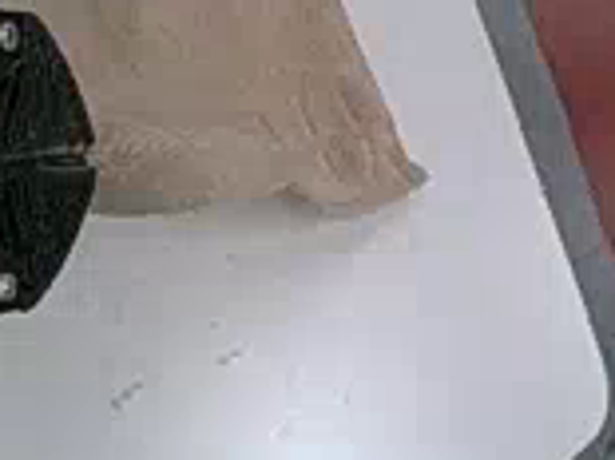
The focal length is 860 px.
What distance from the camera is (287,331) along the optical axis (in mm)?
388

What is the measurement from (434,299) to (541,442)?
0.11 m

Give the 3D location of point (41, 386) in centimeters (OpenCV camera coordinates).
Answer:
(-9.1, 5.3, 31.2)

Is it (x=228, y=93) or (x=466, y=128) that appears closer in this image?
(x=228, y=93)

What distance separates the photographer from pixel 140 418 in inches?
13.14

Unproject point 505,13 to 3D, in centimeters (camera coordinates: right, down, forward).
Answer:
(50.3, -54.8, 211.0)

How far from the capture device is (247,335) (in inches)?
14.70

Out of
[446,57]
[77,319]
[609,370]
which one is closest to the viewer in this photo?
[77,319]

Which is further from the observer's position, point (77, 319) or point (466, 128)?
point (466, 128)

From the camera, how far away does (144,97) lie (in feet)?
1.16

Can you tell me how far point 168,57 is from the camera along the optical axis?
366mm

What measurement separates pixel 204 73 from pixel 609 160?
2112 mm

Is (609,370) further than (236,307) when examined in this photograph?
Yes

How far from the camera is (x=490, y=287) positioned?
1.604 ft

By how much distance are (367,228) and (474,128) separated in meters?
0.12

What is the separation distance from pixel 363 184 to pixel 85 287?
14.9 cm

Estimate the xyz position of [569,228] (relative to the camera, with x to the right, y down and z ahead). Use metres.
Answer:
(0.644, -0.006, 2.076)

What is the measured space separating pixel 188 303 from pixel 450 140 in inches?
8.17

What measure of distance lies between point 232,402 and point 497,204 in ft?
0.74

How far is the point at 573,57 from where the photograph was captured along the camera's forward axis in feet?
7.51

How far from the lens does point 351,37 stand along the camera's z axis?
16.95 inches

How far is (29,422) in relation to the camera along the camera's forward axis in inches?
12.08

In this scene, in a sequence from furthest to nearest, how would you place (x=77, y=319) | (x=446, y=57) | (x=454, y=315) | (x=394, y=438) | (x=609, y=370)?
(x=609, y=370) → (x=446, y=57) → (x=454, y=315) → (x=394, y=438) → (x=77, y=319)
